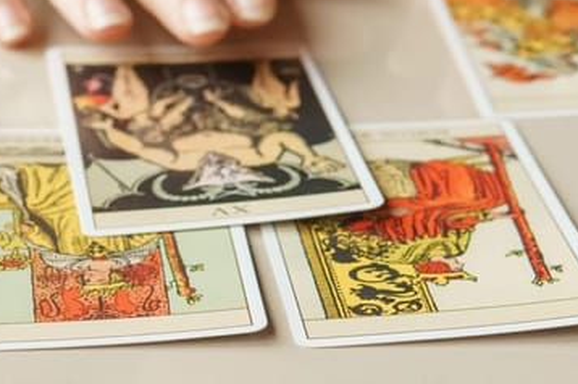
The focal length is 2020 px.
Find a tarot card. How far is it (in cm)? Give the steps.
Pixel: (441, 246)
Edge pixels: (272, 262), (577, 236)
Size in pixels = √((577 - 272)² + (262 - 236)²) = 306 px
True size ≈ 7.0 cm
Depth = focal length · true size / size in pixels = 2020 · 7.0 / 306 = 46.2 cm
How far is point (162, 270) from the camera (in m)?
0.451
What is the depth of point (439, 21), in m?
0.565
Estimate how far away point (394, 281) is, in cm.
45.2
